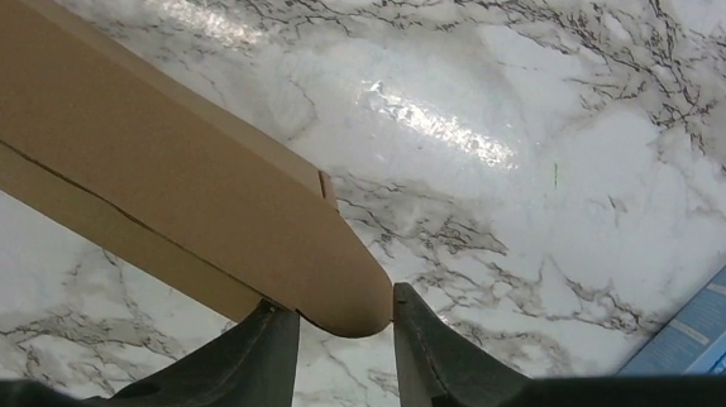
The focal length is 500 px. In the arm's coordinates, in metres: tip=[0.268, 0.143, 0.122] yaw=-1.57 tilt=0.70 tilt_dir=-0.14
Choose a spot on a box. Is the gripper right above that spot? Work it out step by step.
Box: at (713, 334)
Spot straight below the gripper: (344, 294)
Offset right in the image: about 0.204 m
Offset up in the image: about -0.058 m
Image right, in the arm's axes = (cos(yaw), sin(yaw)) = (cos(-1.57), sin(-1.57)) = (0.001, -1.000)
Image up, in the arm's axes = (-sin(yaw), cos(yaw)) = (1.000, 0.001)
Move = offset right * image right + offset up * image up = 0.204 * (0.001, -1.000) + (-0.058) * (1.000, 0.001) = (-0.058, -0.204) m
Target = tip + move = (0.268, 0.143) + (-0.058, -0.204) = (0.210, -0.061) m
Length of the move = sqrt((-0.058)^2 + (-0.204)^2) = 0.212 m
Lined up (within 0.02 m)? 0.212 >= 0.02, so no
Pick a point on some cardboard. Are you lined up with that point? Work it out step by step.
Cardboard: at (71, 124)
Spot straight below the gripper: (344, 294)
Offset right in the image: about -0.071 m
Offset up in the image: about 0.051 m
Image right, in the arm's axes = (cos(yaw), sin(yaw)) = (cos(-1.57), sin(-1.57)) = (0.001, -1.000)
Image up, in the arm's axes = (-sin(yaw), cos(yaw)) = (1.000, 0.001)
Move = offset right * image right + offset up * image up = -0.071 * (0.001, -1.000) + 0.051 * (1.000, 0.001) = (0.051, 0.071) m
Target = tip + move = (0.268, 0.143) + (0.051, 0.071) = (0.319, 0.214) m
Length of the move = sqrt(0.051^2 + 0.071^2) = 0.087 m
Lined up (within 0.02 m)? 0.087 >= 0.02, so no
